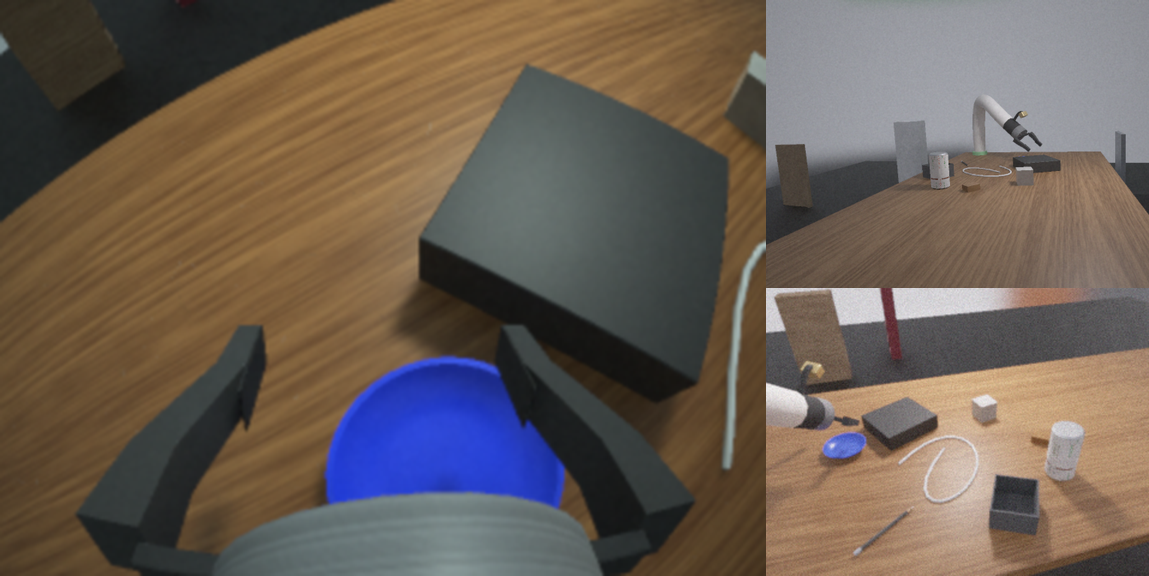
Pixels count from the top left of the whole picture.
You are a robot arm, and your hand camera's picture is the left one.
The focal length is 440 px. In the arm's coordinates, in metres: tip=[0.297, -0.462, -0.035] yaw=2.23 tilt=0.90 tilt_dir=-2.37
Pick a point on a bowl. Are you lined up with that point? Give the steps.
Bowl: pixel (440, 439)
Where the gripper would land if it went straight down: (390, 379)
Error right in the image ≈ 0.022 m
Error up in the image ≈ -0.027 m
Image right, in the arm's axes = (cos(yaw), sin(yaw)) = (cos(2.23), sin(2.23)) = (-0.612, 0.790)
Image up, in the arm's axes = (-sin(yaw), cos(yaw)) = (-0.790, -0.612)
Move = error right * image right + error up * image up = 0.022 * (-0.612, 0.790) + (-0.027) * (-0.790, -0.612) = (0.008, 0.034) m
Goal = tip + move = (0.297, -0.462) + (0.008, 0.034) = (0.305, -0.428) m
Distance to move = sqrt(0.008^2 + 0.034^2) = 0.035 m
Lined up (within 0.02 m)? 0.035 >= 0.02, so no
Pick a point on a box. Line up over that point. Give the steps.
Box: pixel (588, 234)
Where the gripper would land if it went straight down: (390, 379)
Error right in the image ≈ 0.098 m
Error up in the image ≈ 0.057 m
Image right, in the arm's axes = (cos(yaw), sin(yaw)) = (cos(2.23), sin(2.23)) = (-0.612, 0.790)
Image up, in the arm's axes = (-sin(yaw), cos(yaw)) = (-0.790, -0.612)
Move = error right * image right + error up * image up = 0.098 * (-0.612, 0.790) + 0.057 * (-0.790, -0.612) = (-0.105, 0.043) m
Goal = tip + move = (0.297, -0.462) + (-0.105, 0.043) = (0.192, -0.419) m
Distance to move = sqrt((-0.105)^2 + 0.043^2) = 0.113 m
Lined up to begin with (within 0.02 m)? 0.113 >= 0.02, so no
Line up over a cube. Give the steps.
Cube: pixel (762, 101)
Where the gripper would land if it went straight down: (390, 379)
Error right in the image ≈ 0.315 m
Error up in the image ≈ 0.185 m
Image right, in the arm's axes = (cos(yaw), sin(yaw)) = (cos(2.23), sin(2.23)) = (-0.612, 0.790)
Image up, in the arm's axes = (-sin(yaw), cos(yaw)) = (-0.790, -0.612)
Move = error right * image right + error up * image up = 0.315 * (-0.612, 0.790) + 0.185 * (-0.790, -0.612) = (-0.339, 0.136) m
Goal = tip + move = (0.297, -0.462) + (-0.339, 0.136) = (-0.042, -0.326) m
Distance to move = sqrt((-0.339)^2 + 0.136^2) = 0.365 m
Lined up to begin with (within 0.02 m)? 0.365 >= 0.02, so no
